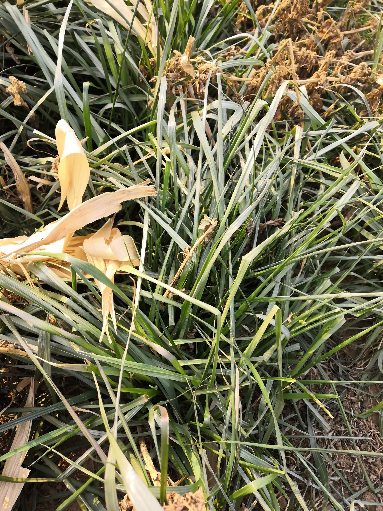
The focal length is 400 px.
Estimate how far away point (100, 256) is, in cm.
42.0
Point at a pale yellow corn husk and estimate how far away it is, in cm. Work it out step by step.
Location: (108, 263)
Endpoints: (109, 342), (110, 219)
Size in pixels = √((110 − 109)² + (342 − 219)²) = 123 px
Actual size ≈ 13.0 cm
Distance from the camera = focal length × actual size / size in pixels = 400 × 13.0 / 123 = 42.3 cm
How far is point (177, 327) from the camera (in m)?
0.418
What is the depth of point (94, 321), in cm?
40.3
